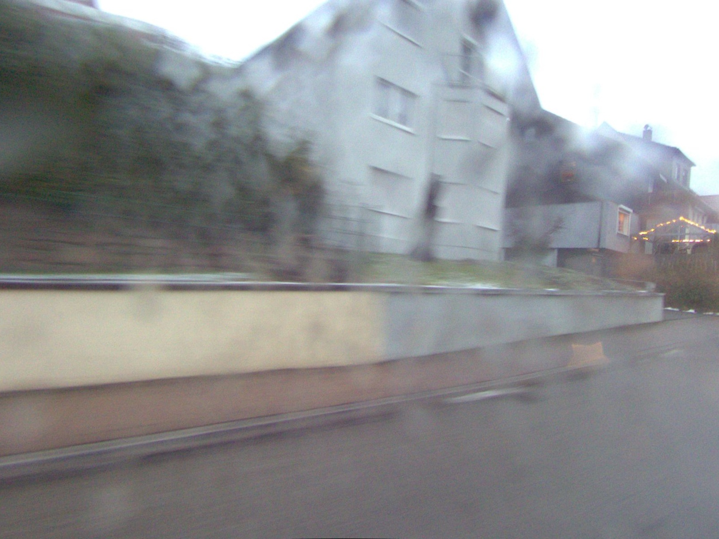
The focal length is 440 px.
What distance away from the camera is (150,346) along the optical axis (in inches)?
209

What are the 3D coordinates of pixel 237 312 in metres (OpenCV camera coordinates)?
(-1.61, 0.54, 5.76)

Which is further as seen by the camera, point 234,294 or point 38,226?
point 38,226

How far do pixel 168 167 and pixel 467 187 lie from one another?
401 inches

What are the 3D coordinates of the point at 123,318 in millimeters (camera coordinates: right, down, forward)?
(-2802, 554, 5170)

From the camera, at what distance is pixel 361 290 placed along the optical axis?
256 inches

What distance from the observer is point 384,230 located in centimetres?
1361

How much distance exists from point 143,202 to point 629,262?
67.3 feet

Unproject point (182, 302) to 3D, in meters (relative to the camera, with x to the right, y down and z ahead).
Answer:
(-2.22, 0.40, 5.47)

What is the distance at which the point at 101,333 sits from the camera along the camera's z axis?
507 centimetres

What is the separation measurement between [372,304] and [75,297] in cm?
380

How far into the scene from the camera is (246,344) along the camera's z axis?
19.0 feet

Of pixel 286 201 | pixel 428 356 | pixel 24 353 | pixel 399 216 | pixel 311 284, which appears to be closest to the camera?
pixel 24 353

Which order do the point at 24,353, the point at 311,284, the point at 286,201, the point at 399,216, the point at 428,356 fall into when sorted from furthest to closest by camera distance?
1. the point at 399,216
2. the point at 286,201
3. the point at 428,356
4. the point at 311,284
5. the point at 24,353

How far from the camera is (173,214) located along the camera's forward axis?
7.18 m

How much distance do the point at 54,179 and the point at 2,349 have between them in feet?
9.09

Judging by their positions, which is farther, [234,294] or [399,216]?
[399,216]

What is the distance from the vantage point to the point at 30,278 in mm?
5079

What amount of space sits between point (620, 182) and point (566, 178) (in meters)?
2.58

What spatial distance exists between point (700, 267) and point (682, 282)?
847 mm

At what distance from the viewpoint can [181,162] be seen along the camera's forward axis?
705 centimetres

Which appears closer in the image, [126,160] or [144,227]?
[126,160]

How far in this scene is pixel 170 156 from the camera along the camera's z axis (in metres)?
6.97
